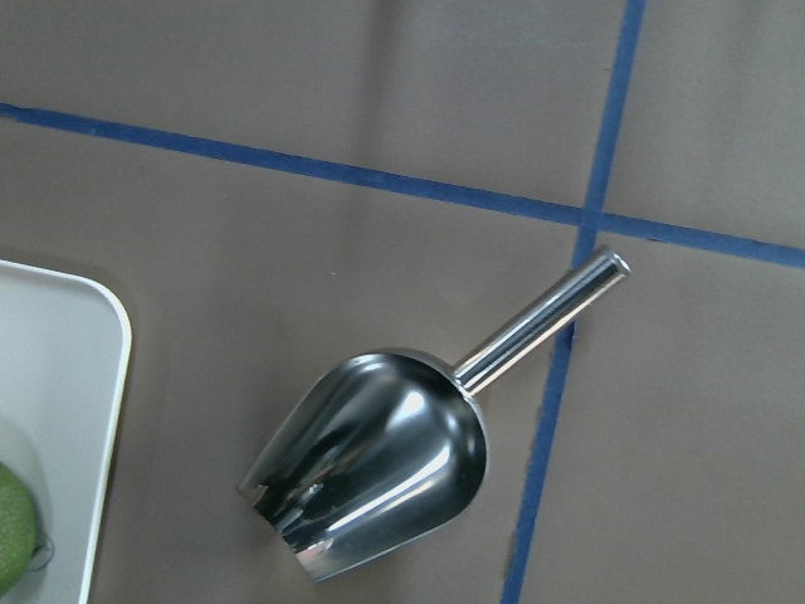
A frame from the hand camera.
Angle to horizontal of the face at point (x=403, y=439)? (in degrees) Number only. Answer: 10
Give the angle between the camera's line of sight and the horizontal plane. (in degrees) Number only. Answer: 84
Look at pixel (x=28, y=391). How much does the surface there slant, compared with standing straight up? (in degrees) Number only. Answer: 89
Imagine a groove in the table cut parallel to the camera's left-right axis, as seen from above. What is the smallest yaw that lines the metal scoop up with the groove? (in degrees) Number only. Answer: 41
